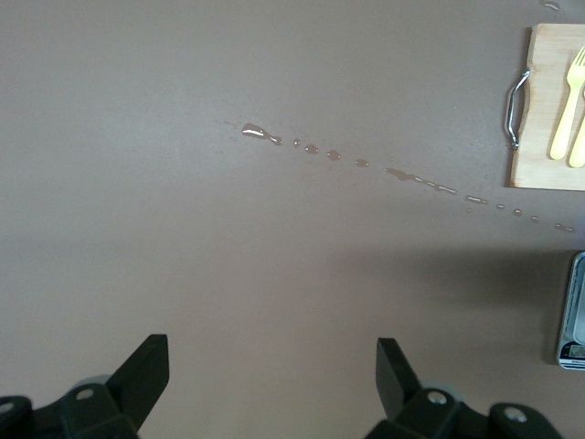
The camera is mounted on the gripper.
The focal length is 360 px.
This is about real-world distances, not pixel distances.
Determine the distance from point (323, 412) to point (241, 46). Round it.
Around 25in

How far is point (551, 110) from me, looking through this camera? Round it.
Around 21in

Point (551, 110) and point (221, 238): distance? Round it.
Around 22in

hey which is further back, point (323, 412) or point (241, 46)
Point (323, 412)

